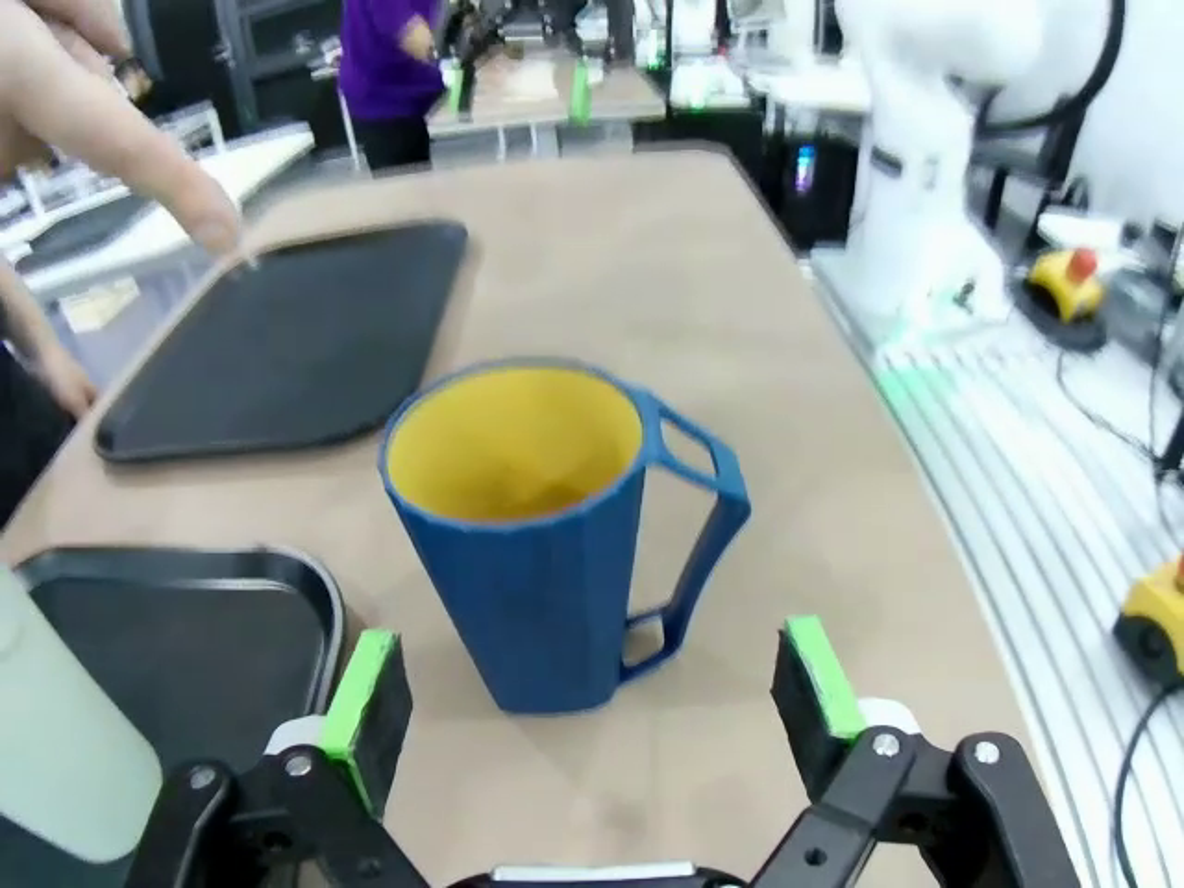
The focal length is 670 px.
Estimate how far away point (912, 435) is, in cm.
57.5
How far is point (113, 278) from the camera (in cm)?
81.0
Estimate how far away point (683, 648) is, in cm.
26.8
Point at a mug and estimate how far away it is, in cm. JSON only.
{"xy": [548, 522], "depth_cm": 16.4}
